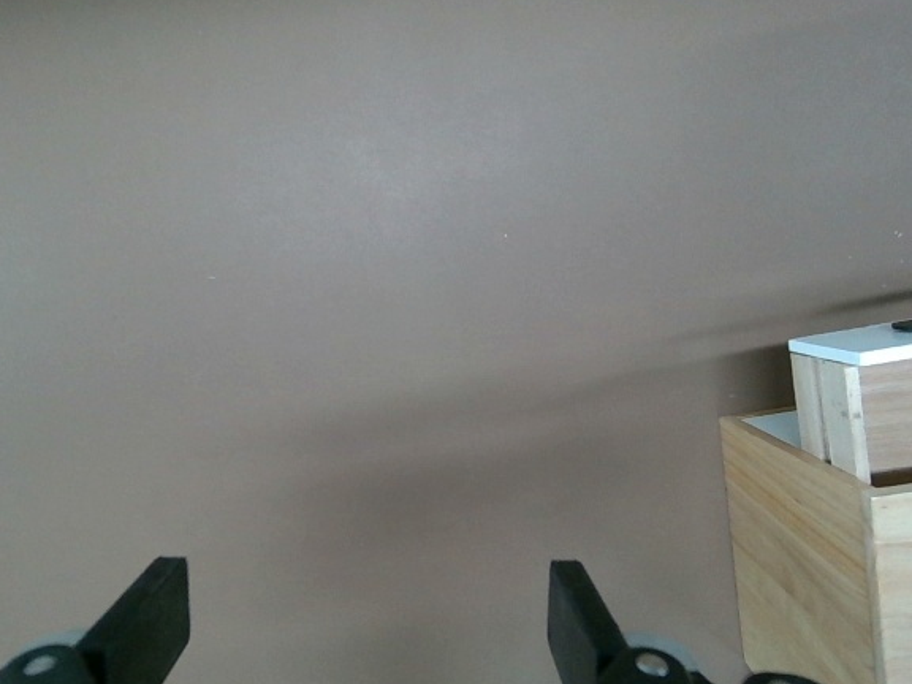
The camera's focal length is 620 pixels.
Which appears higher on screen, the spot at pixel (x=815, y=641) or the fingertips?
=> The fingertips
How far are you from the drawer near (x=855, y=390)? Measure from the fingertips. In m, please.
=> About 0.390 m
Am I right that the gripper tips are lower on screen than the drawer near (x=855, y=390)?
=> Yes
